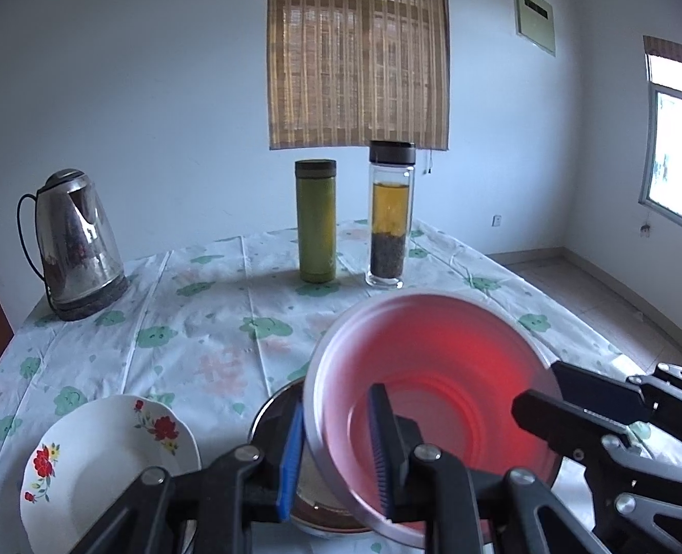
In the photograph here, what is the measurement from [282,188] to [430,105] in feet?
3.67

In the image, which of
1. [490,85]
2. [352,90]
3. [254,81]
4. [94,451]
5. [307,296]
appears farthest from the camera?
[490,85]

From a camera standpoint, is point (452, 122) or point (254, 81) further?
point (452, 122)

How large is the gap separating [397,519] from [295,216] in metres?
1.83

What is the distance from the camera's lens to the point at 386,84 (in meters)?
1.68

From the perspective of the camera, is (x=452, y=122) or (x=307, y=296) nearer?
(x=307, y=296)

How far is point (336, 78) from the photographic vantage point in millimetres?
1585

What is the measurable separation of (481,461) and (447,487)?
0.09 m

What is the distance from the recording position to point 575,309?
1879 mm

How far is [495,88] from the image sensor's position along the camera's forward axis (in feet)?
6.07

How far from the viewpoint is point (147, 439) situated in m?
0.19

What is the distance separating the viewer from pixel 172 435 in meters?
0.19

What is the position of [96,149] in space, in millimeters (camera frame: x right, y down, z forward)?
(-1319, -751, 1222)

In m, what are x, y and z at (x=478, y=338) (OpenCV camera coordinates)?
(0.071, 0.031, 0.149)

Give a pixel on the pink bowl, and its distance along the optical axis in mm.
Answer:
(429, 406), 155 mm

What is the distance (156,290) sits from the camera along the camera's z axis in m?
0.47

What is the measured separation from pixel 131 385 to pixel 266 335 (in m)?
0.17

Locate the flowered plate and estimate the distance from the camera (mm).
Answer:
(101, 472), 171 mm

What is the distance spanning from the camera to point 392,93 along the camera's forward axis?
1.71 m
